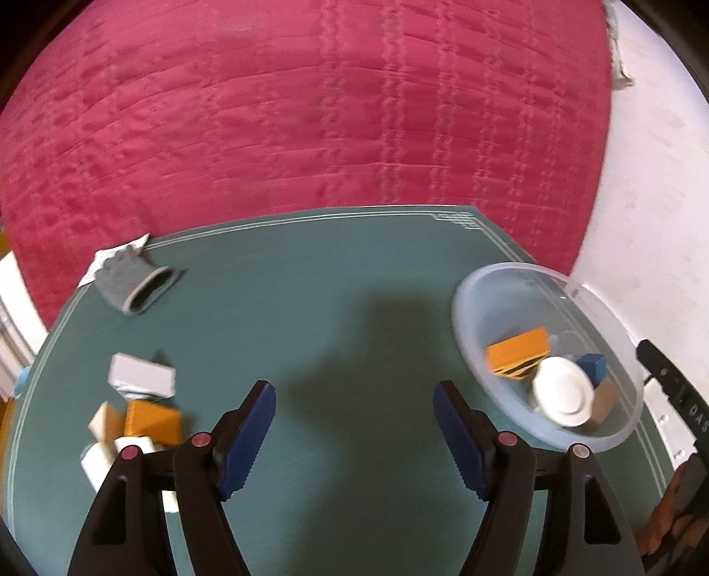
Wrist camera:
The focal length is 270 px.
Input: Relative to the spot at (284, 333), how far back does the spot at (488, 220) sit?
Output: approx. 19.9 centimetres
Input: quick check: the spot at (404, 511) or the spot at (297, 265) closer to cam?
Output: the spot at (404, 511)
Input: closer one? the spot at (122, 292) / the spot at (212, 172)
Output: the spot at (122, 292)
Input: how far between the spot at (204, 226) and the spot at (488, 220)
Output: approx. 51.4 centimetres
